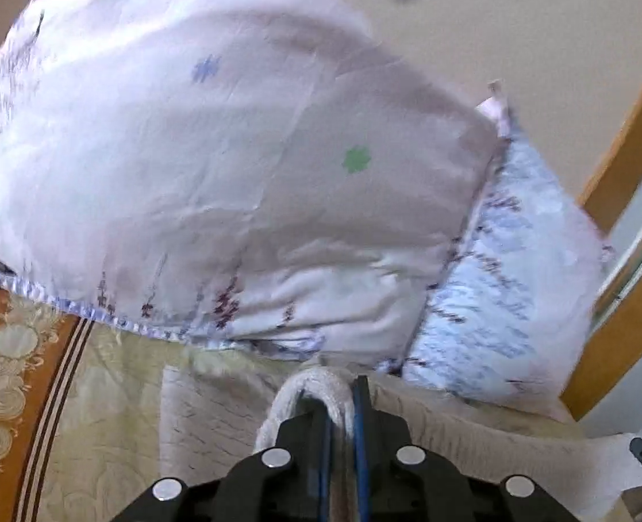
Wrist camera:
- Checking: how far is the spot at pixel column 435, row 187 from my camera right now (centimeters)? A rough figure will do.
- 33 cm.
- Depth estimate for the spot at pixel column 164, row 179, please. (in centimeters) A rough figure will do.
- 22 cm.
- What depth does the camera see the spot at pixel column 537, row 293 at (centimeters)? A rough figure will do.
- 42 cm.
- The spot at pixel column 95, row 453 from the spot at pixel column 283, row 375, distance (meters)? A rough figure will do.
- 0.19 m.
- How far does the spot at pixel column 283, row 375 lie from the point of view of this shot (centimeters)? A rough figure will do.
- 32 cm.
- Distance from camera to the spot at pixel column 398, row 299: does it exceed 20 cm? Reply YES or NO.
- YES.
